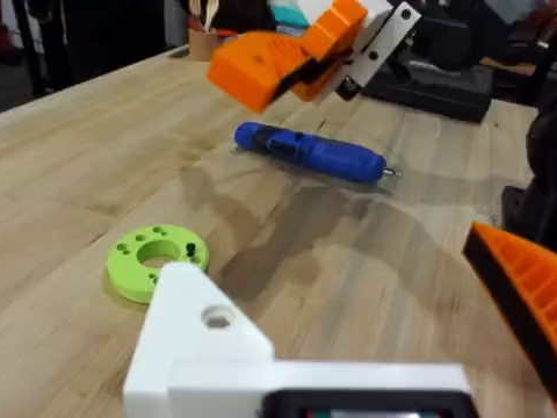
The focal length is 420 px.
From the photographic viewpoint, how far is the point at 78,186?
19.12 inches

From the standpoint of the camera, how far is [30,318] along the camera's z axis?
332 millimetres

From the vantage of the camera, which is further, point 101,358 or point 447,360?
point 447,360

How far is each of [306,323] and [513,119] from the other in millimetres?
660

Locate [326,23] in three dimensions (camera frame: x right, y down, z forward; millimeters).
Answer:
(31, -121, 279)

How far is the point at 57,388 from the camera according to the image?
288mm

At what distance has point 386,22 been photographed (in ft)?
1.100

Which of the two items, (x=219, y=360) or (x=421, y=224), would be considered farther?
(x=421, y=224)

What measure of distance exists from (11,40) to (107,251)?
3.189 meters

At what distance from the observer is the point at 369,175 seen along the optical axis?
1.790 ft

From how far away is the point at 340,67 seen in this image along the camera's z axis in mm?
349

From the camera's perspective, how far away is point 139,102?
0.694 m

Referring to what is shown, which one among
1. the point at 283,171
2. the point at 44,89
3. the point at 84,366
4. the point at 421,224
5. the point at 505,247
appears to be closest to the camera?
the point at 505,247

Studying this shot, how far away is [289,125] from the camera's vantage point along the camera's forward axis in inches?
26.81

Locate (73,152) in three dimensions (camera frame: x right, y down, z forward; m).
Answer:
(-0.266, -0.073, 0.545)

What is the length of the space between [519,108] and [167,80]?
0.690 metres

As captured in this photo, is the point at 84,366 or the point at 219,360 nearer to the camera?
the point at 219,360

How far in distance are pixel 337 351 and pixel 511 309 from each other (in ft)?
0.722

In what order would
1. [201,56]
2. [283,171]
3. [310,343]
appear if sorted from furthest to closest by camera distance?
[201,56], [283,171], [310,343]

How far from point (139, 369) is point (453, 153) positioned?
2.118 ft

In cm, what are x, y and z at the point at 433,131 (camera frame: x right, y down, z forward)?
(25.9, -12.9, 71.2)

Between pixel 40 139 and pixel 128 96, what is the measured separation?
0.186 metres

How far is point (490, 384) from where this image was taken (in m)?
0.329
